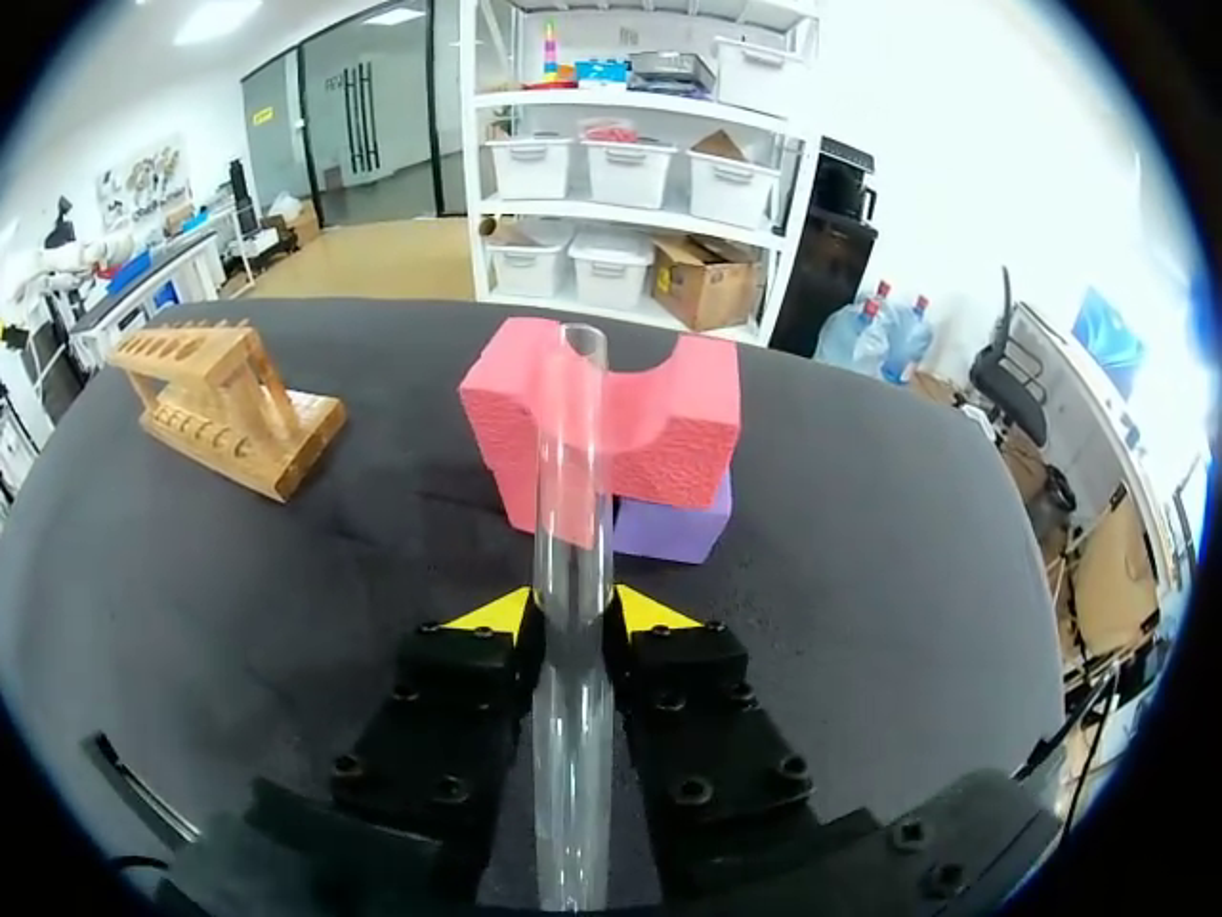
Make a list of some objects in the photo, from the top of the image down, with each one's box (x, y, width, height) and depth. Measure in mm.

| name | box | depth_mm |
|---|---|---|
| white plastic bin | [487, 134, 86, 67] | 1109 |
| white plastic bin | [582, 139, 96, 71] | 1074 |
| white plastic bin | [687, 151, 92, 78] | 1027 |
| brown cardboard box | [286, 201, 35, 45] | 2729 |
| white plastic bin | [485, 218, 88, 80] | 1425 |
| white plastic bin | [569, 229, 86, 80] | 1333 |
| brown cardboard box | [653, 237, 103, 94] | 1258 |
| pink foam block | [460, 317, 281, 214] | 111 |
| purple foam block | [613, 472, 120, 92] | 148 |

